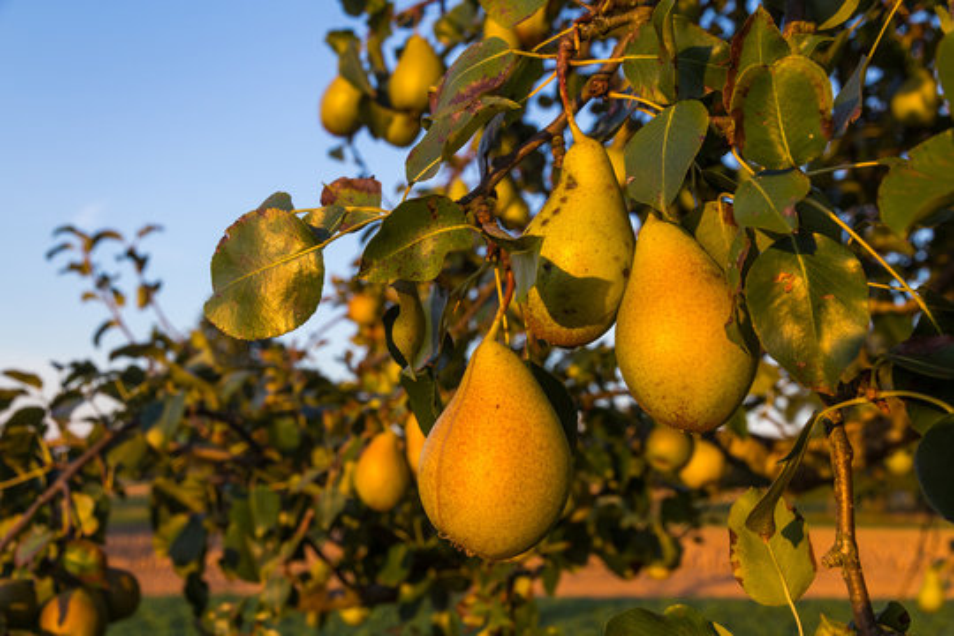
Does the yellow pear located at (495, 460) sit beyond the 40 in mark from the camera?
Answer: No.
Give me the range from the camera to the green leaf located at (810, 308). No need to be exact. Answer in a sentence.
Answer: In this image, the depth of the green leaf located at (810, 308) is roughly 21 in.
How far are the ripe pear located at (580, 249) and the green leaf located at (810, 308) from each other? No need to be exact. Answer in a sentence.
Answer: The vector from the ripe pear located at (580, 249) to the green leaf located at (810, 308) has a length of 4 in.
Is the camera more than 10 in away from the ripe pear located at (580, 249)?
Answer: Yes.
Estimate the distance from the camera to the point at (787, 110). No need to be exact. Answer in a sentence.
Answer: From the lens, the point at (787, 110) is about 21 in away.
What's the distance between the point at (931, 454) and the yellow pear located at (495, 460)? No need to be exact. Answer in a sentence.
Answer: The Euclidean distance from the point at (931, 454) to the yellow pear located at (495, 460) measures 7 in.
